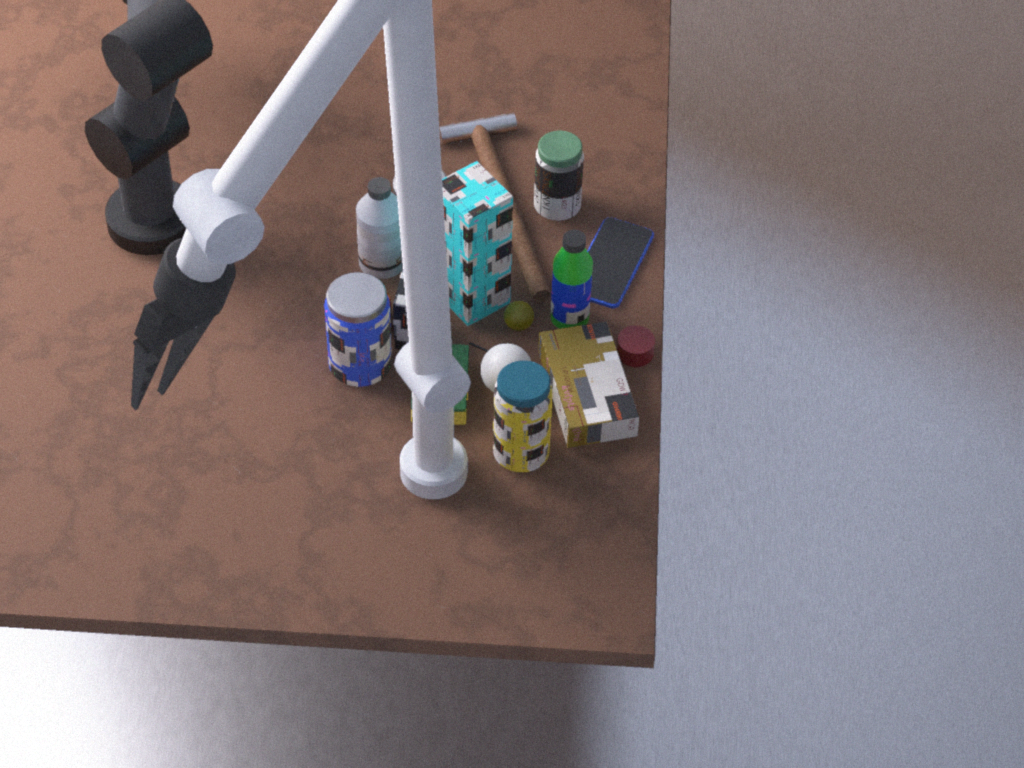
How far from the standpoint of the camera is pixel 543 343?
2842mm

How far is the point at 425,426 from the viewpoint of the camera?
2.65 metres

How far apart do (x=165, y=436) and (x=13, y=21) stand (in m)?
0.83

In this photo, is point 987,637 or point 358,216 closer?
point 358,216

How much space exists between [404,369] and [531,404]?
0.552ft

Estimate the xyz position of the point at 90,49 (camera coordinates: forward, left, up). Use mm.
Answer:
(3235, 620, 492)

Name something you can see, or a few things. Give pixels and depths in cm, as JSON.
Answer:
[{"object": "box", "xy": [477, 242], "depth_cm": 279.6}, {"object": "phone", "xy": [616, 259], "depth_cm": 298.1}]

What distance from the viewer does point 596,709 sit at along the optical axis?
3562 mm

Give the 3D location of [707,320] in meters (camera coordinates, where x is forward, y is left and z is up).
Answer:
(4.092, -0.364, 0.118)

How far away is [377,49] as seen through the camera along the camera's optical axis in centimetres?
324.7

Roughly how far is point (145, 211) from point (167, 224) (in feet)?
0.13

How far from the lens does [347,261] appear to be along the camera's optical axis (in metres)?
2.98

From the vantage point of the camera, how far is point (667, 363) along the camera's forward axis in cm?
402.4

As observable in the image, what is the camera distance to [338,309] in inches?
107.89

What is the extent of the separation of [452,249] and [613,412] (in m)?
0.30

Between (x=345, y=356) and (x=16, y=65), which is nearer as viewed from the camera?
(x=345, y=356)

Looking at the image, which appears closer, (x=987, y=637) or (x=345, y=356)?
(x=345, y=356)

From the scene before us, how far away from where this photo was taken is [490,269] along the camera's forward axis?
285.5cm
